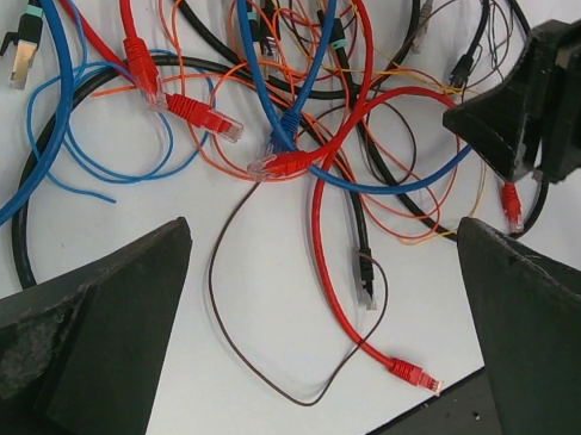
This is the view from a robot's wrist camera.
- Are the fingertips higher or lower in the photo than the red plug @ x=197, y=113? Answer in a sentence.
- In the photo, the fingertips appear lower than the red plug @ x=197, y=113.
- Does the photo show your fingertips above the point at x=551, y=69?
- No.
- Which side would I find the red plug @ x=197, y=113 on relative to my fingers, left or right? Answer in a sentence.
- To line up with the red plug @ x=197, y=113, the gripper must shift left.
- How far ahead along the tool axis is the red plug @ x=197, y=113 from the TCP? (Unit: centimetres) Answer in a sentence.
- To be level with the red plug @ x=197, y=113, the gripper must still advance 11.1cm.
